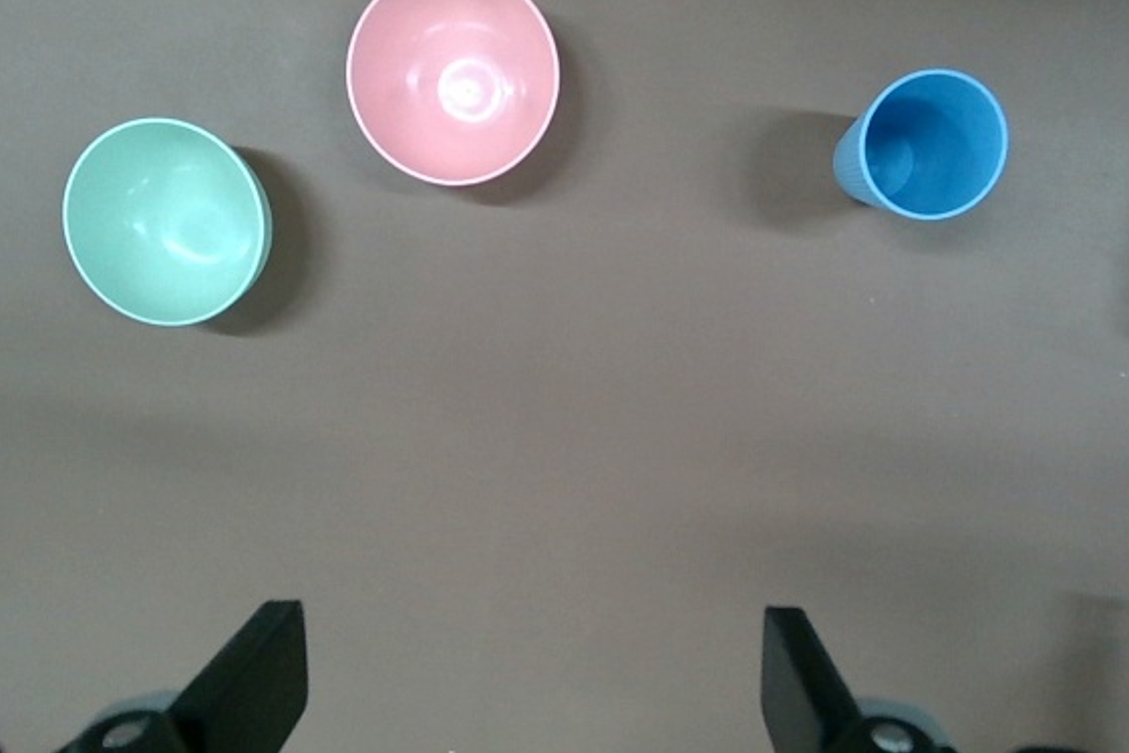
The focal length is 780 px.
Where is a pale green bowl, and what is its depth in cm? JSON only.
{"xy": [166, 210], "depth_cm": 53.6}
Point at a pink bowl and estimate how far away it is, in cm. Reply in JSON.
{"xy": [451, 59], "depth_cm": 51.9}
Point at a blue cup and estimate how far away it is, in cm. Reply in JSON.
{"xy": [924, 154], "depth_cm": 51.1}
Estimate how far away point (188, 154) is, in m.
0.516
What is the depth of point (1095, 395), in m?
0.541
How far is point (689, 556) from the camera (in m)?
0.568
